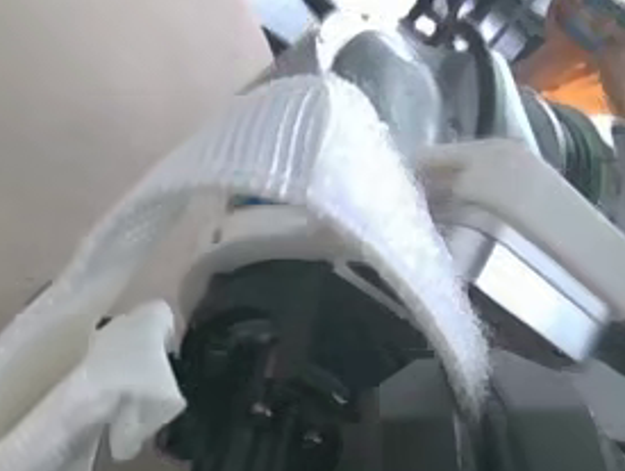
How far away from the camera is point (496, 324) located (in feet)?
0.517

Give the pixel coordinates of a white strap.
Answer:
(376, 212)

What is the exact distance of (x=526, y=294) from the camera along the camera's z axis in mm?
156

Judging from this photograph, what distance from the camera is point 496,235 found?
0.157 metres

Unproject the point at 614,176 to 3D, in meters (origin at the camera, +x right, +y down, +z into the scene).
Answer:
(0.126, -0.025, 0.370)

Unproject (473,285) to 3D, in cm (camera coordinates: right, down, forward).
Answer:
(2.8, 0.9, 15.5)

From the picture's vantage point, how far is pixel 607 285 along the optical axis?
161mm

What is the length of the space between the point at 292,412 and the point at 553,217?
0.062 meters

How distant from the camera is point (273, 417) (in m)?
0.176

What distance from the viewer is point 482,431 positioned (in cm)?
7.5

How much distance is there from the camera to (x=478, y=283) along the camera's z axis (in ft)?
0.508

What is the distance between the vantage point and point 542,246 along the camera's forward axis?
0.158m
